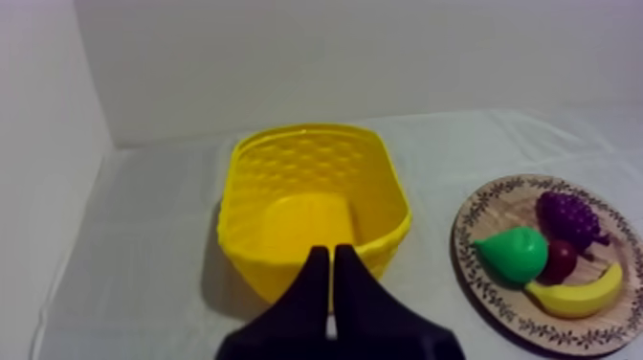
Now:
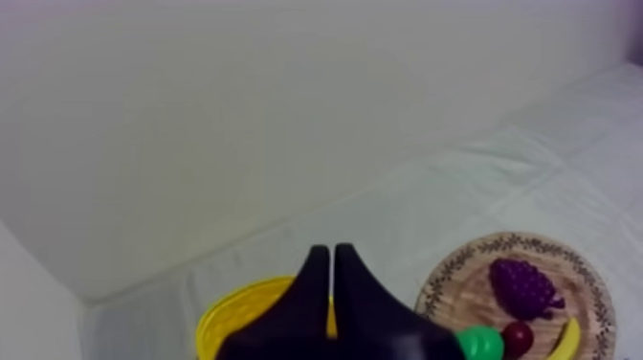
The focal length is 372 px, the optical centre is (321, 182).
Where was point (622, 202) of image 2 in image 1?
out of view
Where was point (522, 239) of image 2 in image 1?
[571, 188]
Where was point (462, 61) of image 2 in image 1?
[539, 29]
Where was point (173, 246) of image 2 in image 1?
[228, 107]
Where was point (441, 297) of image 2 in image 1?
[487, 208]
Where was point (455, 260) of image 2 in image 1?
[505, 184]
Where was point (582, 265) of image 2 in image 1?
[626, 226]
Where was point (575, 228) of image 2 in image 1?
[621, 198]
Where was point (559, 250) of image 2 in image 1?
[605, 206]
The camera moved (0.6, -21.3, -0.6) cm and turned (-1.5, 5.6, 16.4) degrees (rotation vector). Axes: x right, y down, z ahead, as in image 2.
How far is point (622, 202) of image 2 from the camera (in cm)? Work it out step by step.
Match in image 1: out of view, so can't triangulate
Depth ≈ 56.1 cm
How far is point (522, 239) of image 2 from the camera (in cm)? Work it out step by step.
Match in image 1: (571, 188)
Lens distortion: too large to triangulate
Depth ≈ 56.0 cm
